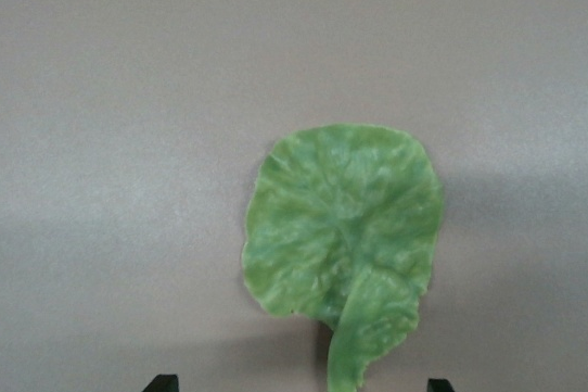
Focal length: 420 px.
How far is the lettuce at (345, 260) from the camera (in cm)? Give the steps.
Real span: about 10.4 cm
Endpoints: (244, 243), (431, 276)
Apparent span = sqrt((431 - 244)^2 + (276 - 243)^2) = 190 px
Depth = focal length * real span / apparent span = 420 * 10.4 / 190 = 23.0 cm
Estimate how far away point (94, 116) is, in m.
0.22
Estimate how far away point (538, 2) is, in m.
0.23
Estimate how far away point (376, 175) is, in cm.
22.5
